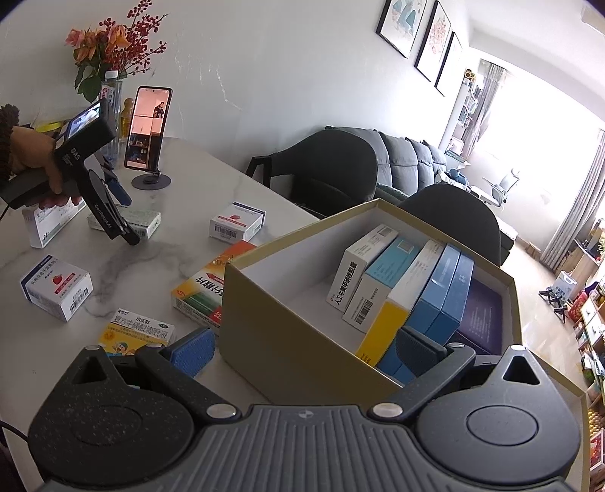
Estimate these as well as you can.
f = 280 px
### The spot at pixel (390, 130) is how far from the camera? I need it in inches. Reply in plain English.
The depth of the spot at pixel (390, 130) is 77.7 inches.

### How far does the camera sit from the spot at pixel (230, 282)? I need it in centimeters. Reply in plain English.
The distance from the camera to the spot at pixel (230, 282) is 20.4 centimeters.

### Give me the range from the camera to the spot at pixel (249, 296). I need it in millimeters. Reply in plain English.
Relative to the camera, the spot at pixel (249, 296) sits at a depth of 197 millimeters.

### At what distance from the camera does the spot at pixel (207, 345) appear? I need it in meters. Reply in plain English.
The range from the camera to the spot at pixel (207, 345) is 0.111 meters.

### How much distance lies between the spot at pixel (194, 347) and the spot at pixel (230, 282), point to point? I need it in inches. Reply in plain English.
A straight line from the spot at pixel (194, 347) to the spot at pixel (230, 282) would be 4.1 inches long.

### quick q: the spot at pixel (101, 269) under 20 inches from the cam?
Yes

